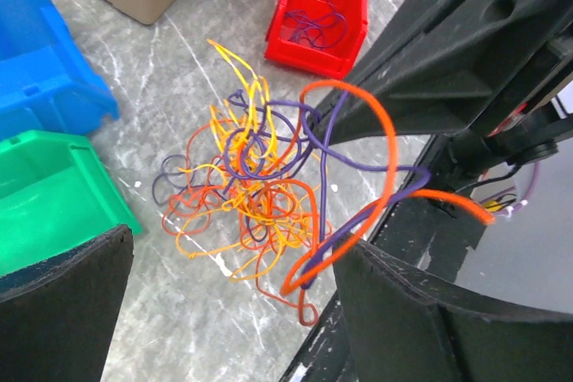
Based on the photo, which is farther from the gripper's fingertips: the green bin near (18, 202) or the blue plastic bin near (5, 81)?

the blue plastic bin

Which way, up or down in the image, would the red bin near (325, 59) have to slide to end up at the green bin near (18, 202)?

down

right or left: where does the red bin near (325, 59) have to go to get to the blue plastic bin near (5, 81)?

left

